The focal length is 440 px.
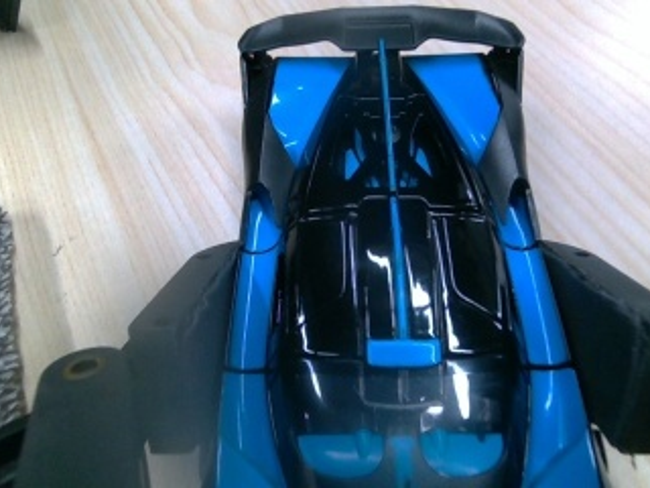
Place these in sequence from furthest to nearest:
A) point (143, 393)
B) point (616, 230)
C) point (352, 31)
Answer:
point (616, 230)
point (352, 31)
point (143, 393)

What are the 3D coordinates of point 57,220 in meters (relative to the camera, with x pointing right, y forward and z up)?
(-0.075, 0.127, 0.007)

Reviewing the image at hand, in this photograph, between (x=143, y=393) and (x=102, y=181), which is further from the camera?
(x=102, y=181)

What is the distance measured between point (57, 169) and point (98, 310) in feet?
0.166

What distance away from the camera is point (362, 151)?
3.20 inches

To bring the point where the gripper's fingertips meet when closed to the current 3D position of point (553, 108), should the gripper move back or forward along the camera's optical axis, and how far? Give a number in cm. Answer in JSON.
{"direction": "forward", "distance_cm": 2.4}

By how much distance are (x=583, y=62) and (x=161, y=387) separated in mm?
160

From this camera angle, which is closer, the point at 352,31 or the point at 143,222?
the point at 352,31

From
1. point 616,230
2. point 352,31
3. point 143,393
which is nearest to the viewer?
point 143,393

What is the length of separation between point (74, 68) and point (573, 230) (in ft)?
0.559

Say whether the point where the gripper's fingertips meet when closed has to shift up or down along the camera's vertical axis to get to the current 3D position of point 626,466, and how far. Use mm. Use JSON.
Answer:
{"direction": "down", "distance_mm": 35}

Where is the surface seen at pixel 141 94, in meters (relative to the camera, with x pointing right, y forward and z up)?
(-0.061, 0.149, 0.050)

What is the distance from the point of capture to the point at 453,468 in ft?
0.201

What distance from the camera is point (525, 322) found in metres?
0.070

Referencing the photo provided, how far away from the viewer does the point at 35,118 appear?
0.147m

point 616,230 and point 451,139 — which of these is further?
point 616,230

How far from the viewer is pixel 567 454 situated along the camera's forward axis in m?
0.061

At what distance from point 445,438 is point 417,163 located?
46mm

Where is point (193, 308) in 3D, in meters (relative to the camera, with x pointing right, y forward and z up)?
(-0.020, 0.069, -0.010)

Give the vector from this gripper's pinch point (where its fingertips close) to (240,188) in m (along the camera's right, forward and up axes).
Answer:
(-0.038, 0.016, 0.022)

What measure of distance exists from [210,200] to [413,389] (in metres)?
0.084

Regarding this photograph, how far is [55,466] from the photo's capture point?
0.046m

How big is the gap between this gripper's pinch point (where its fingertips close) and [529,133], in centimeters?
6.5

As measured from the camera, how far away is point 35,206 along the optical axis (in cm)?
13.0

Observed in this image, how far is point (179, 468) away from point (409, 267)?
5.7 cm

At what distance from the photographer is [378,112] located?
0.275 ft

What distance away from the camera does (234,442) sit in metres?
0.065
